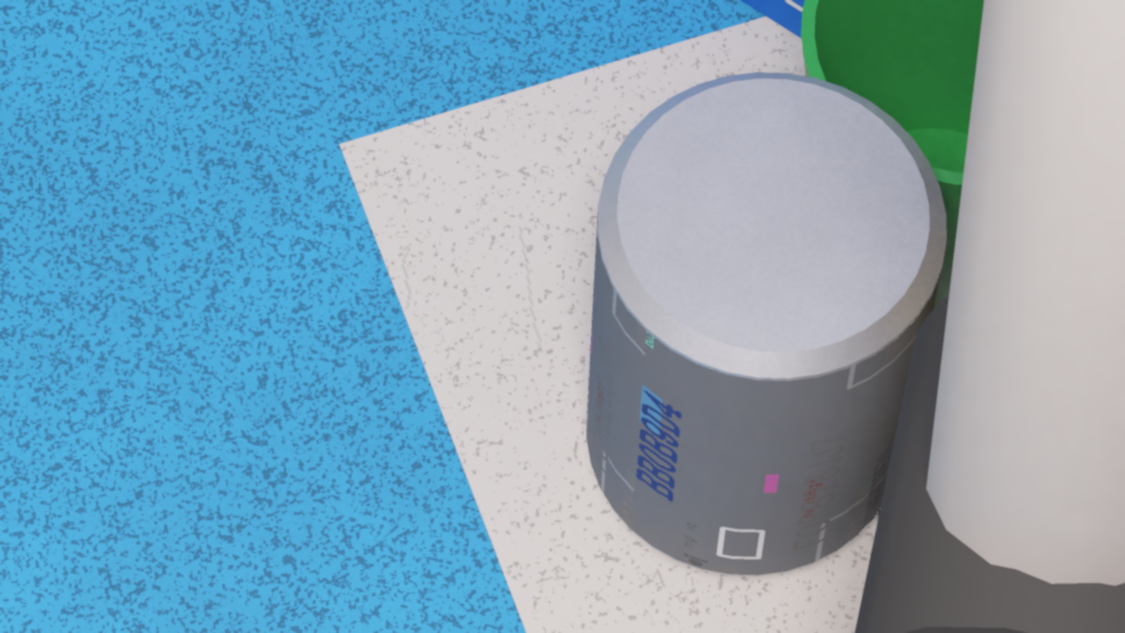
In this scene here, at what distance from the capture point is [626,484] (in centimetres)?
89.3

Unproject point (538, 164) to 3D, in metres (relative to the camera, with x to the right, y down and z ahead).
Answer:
(-0.006, -0.037, 0.960)

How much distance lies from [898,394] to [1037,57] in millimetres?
302

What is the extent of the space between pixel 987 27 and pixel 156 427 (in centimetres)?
39.2

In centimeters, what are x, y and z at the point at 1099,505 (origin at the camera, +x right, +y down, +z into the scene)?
(9.1, 3.2, 66.7)

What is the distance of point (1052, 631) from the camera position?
0.69 m

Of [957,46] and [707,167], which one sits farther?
[957,46]

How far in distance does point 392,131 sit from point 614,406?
0.416 ft

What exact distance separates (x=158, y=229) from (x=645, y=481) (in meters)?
0.15

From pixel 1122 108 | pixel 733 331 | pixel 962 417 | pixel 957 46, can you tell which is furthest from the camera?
pixel 957 46

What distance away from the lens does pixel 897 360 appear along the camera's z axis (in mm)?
834

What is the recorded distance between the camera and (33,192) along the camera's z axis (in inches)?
37.59

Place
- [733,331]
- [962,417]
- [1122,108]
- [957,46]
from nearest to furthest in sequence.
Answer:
[1122,108]
[962,417]
[733,331]
[957,46]

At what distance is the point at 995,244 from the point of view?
61.0cm

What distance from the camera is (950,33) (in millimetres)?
932

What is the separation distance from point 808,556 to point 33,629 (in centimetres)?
17.8

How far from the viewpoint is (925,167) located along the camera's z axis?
0.84 metres

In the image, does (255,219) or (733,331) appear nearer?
(733,331)

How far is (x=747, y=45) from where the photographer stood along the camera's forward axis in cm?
97.7

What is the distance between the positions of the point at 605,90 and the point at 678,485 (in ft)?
0.45

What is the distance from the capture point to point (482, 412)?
0.93 m

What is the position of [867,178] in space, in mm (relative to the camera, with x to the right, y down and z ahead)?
(64, -29, 833)

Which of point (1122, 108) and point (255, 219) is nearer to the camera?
point (1122, 108)
